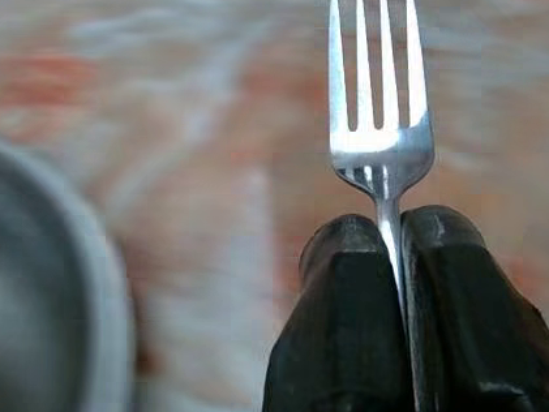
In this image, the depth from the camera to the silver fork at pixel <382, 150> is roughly 4.6 inches.
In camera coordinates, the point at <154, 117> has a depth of 9.4 inches.
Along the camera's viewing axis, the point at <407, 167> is 4.5 inches out.
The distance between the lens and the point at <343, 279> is 2.8 inches.
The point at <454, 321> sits 2.4 inches from the camera.
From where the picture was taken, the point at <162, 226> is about 7.9 inches away.
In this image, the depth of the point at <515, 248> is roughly 7.6 inches.
